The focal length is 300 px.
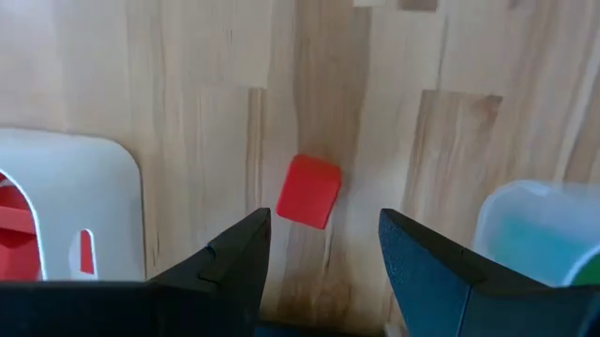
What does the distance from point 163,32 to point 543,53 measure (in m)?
0.213

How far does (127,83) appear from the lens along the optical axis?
18.9 centimetres

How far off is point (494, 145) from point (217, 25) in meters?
0.175

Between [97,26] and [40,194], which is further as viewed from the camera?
[97,26]

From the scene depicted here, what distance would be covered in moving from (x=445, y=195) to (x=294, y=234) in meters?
0.099

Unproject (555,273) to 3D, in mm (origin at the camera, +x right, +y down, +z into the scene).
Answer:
(94, 38, 112)

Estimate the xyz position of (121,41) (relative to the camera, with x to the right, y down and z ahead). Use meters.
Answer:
(-0.110, -0.079, 0.183)

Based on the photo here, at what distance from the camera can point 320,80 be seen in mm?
177

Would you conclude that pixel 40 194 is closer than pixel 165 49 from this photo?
Yes

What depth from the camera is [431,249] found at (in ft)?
0.244

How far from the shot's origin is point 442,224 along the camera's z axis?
192 mm

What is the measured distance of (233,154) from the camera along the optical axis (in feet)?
0.637

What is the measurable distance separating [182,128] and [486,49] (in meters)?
0.183

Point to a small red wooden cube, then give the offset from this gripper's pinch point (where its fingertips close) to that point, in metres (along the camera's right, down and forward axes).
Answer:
(307,191), offset (-0.007, -0.008, 0.057)

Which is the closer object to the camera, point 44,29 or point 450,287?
point 450,287

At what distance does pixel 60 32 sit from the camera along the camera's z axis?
18.5cm

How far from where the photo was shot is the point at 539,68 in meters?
0.163

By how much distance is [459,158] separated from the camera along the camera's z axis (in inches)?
7.09
